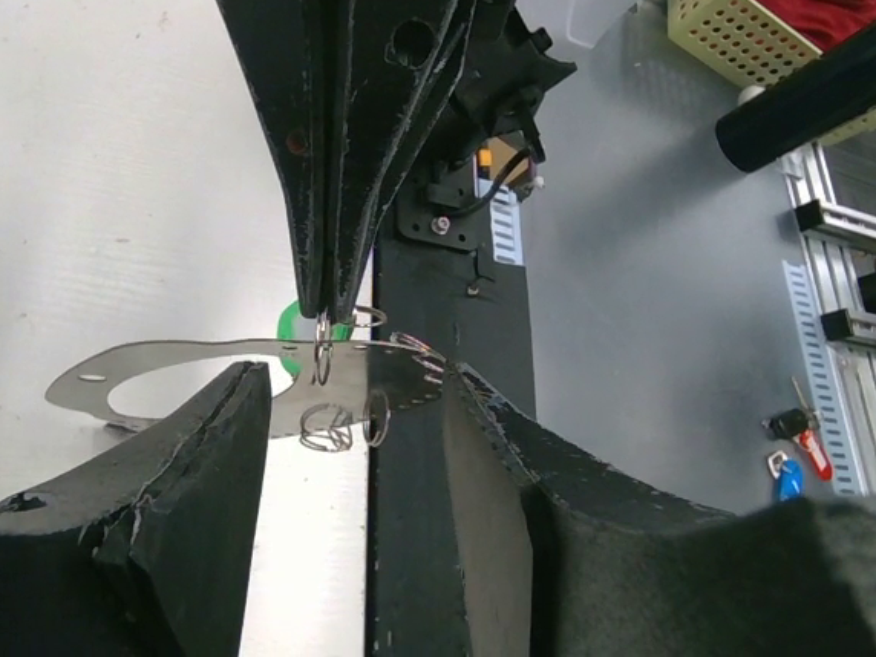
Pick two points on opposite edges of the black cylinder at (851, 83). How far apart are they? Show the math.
Real size ≈ 6.4 cm
Opposite edges: (833, 49), (866, 111)
Apparent size = √((866 − 833)² + (111 − 49)²) = 70 px
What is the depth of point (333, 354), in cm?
18.4
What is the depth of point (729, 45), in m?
0.703
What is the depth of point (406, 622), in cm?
40.1
